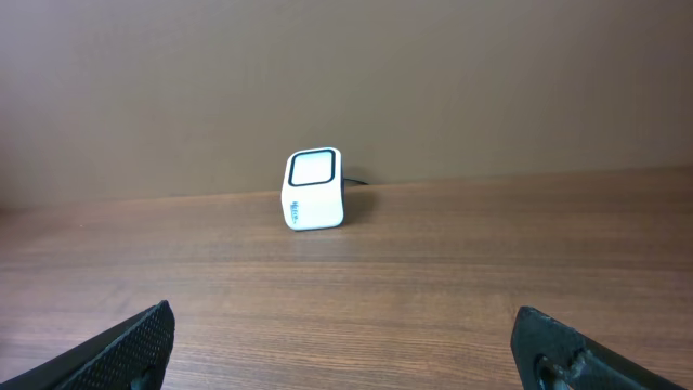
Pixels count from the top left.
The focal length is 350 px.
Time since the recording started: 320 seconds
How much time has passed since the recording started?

320 seconds have passed since the recording started.

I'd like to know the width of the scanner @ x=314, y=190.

3.6 inches.

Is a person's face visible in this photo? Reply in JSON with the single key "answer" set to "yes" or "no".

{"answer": "no"}

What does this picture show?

A small white device with a dark-framed square panel and a cable behind it sits on a brown wooden surface in front of a plain wall, with two dark gripper fingers at the lower corners.

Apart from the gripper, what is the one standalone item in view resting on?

It is resting on the brown wooden surface.

